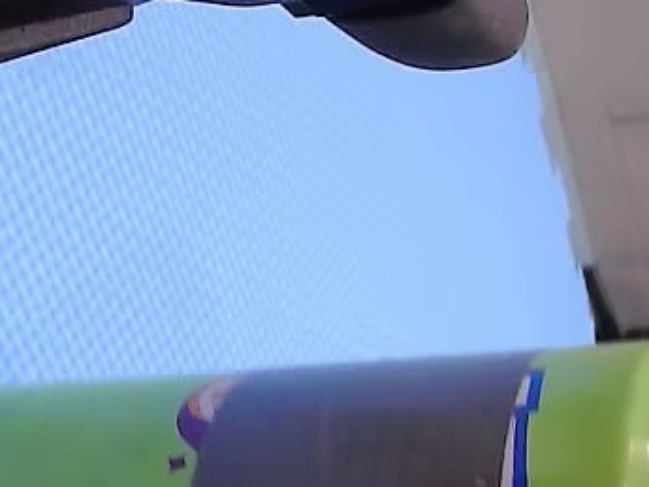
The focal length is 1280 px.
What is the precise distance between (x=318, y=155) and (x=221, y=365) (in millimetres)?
90

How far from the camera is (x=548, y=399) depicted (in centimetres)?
17.1

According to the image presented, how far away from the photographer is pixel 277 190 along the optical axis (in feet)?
1.193

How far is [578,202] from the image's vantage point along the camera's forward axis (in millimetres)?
2589

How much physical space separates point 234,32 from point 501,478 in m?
0.212

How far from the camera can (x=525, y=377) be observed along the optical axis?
17.7 cm

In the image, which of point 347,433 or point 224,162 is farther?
point 224,162

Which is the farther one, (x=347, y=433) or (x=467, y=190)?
(x=467, y=190)

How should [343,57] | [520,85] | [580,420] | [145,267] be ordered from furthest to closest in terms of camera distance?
1. [520,85]
2. [343,57]
3. [145,267]
4. [580,420]

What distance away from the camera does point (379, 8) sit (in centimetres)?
16.2

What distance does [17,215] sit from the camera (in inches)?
10.21

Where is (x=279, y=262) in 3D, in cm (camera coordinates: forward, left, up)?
(36.0, 1.3, -0.5)

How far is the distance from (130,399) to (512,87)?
0.400 metres

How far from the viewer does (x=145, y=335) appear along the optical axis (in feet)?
0.973

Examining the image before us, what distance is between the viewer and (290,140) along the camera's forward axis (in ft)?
1.231

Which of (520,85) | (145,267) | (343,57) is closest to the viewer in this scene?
(145,267)

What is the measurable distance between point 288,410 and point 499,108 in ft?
1.265

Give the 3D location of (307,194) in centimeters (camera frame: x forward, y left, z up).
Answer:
(38.1, 0.5, 1.5)

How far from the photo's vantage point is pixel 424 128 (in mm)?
471

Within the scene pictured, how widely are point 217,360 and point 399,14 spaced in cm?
17.6

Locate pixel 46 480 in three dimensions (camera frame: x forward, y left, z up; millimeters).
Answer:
(202, 46, -39)

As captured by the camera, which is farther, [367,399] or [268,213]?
[268,213]
